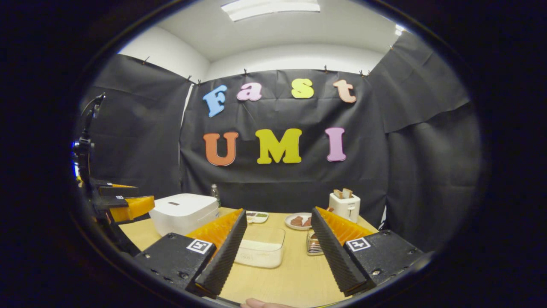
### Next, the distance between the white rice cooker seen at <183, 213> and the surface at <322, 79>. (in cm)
152.2 cm

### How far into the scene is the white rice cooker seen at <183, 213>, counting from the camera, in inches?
14.6 in

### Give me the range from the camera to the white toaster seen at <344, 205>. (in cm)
55.1 cm

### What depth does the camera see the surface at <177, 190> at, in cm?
93.4 cm

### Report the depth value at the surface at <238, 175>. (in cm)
110.1 cm

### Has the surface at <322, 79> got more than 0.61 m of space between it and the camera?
yes

